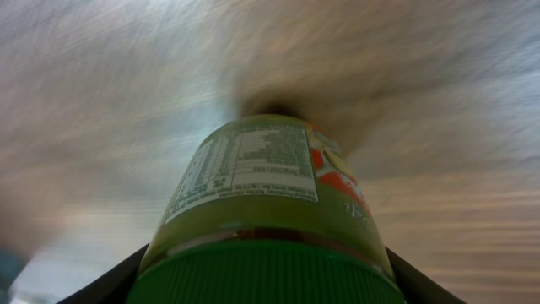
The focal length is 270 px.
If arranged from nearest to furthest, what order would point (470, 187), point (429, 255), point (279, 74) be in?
1. point (279, 74)
2. point (470, 187)
3. point (429, 255)

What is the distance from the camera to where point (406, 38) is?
0.288ft

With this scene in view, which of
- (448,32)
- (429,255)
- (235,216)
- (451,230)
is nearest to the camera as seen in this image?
(235,216)

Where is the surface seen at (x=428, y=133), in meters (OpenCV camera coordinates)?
(0.066, -0.007, 0.111)

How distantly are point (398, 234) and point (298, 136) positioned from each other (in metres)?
0.11

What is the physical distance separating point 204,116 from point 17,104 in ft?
0.35

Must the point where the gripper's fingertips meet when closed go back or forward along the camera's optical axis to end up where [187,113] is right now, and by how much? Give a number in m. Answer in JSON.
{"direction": "forward", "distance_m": 0.033}

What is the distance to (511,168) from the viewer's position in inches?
4.52

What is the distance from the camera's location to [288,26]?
0.302 ft

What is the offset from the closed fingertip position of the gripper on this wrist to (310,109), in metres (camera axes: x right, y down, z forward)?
(0.018, -0.052, 0.019)

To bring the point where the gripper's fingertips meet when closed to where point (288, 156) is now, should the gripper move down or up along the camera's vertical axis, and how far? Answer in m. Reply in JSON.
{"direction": "up", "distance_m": 0.033}

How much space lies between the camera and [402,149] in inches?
4.67

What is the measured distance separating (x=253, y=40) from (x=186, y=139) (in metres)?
0.07

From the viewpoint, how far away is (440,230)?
0.15 meters

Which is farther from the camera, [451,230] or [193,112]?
[451,230]

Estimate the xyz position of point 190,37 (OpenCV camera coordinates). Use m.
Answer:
(-0.029, -0.042, 0.101)

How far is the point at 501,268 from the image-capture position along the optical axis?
167 mm

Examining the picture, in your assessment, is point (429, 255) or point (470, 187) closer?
point (470, 187)

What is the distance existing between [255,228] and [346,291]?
0.02 metres

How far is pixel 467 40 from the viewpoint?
0.09 m

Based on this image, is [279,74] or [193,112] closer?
[279,74]

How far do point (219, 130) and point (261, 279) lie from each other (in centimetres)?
6.5

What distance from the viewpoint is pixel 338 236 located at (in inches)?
2.33

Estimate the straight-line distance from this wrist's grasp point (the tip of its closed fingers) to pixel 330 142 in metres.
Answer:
0.05

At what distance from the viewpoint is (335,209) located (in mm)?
66

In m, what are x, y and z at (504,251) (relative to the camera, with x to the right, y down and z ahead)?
(0.136, 0.057, 0.155)

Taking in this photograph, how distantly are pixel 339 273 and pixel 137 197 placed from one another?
0.17 m
